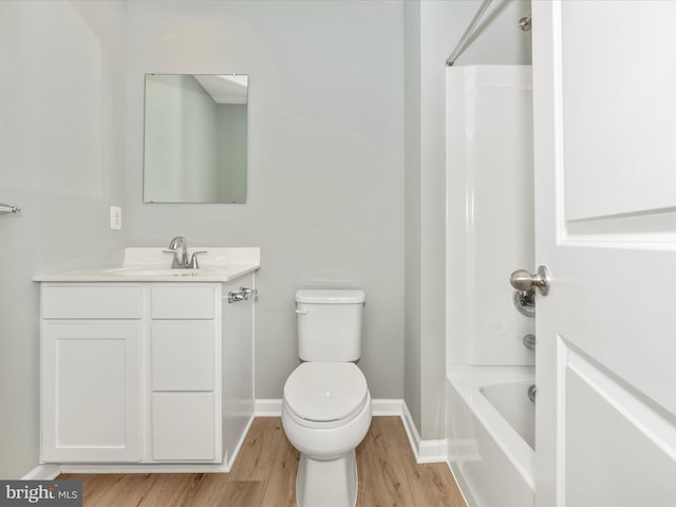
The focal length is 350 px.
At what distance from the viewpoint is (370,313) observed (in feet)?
6.66

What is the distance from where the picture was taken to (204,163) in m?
2.01

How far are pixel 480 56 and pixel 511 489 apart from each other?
1.80 metres

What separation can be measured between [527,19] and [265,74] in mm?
1349

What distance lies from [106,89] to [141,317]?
50.2 inches

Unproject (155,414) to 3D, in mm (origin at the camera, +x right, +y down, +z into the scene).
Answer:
(-723, 640, 1382)

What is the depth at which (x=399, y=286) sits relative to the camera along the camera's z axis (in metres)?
2.03

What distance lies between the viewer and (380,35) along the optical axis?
2.02 m

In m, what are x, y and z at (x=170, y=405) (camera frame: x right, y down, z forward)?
(-0.67, 0.60, 1.38)

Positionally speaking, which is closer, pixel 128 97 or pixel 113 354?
pixel 113 354

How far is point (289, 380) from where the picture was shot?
4.83 ft

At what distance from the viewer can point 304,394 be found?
1350 mm

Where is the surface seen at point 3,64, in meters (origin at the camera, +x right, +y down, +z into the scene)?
(-1.20, -0.68, 1.25)

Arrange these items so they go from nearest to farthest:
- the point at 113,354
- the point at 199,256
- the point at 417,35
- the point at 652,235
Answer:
the point at 652,235 → the point at 113,354 → the point at 417,35 → the point at 199,256

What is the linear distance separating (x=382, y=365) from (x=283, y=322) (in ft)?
2.08

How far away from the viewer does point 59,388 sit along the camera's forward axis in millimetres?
1376

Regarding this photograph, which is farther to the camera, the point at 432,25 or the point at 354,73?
the point at 354,73

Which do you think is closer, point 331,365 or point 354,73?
point 331,365

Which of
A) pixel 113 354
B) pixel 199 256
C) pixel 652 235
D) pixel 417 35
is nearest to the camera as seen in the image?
pixel 652 235

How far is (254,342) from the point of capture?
2018 millimetres

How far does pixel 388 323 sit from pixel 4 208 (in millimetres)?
1759

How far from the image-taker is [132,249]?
78.3 inches

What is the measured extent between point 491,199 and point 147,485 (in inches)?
76.1
